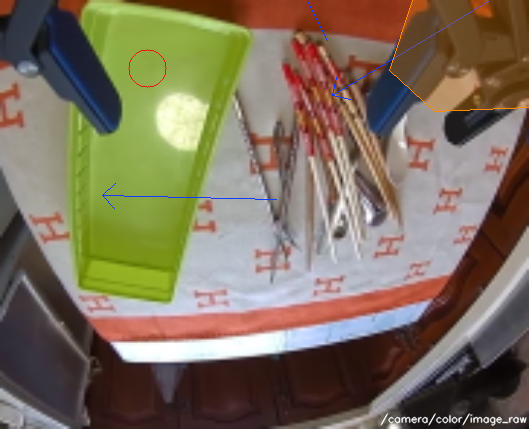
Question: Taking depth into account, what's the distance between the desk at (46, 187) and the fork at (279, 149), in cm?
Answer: 24.6

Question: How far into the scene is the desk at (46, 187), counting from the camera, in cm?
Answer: 25.4

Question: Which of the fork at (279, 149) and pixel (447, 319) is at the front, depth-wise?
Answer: fork at (279, 149)

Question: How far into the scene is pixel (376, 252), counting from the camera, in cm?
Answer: 41.5

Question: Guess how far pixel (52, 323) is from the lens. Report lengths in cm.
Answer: 71.3

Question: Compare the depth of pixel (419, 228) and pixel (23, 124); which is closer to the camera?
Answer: pixel (23, 124)

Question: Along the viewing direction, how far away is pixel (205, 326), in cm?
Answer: 45.3

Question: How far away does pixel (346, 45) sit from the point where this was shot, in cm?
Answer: 22.8

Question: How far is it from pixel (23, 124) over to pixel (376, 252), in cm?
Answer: 46.7

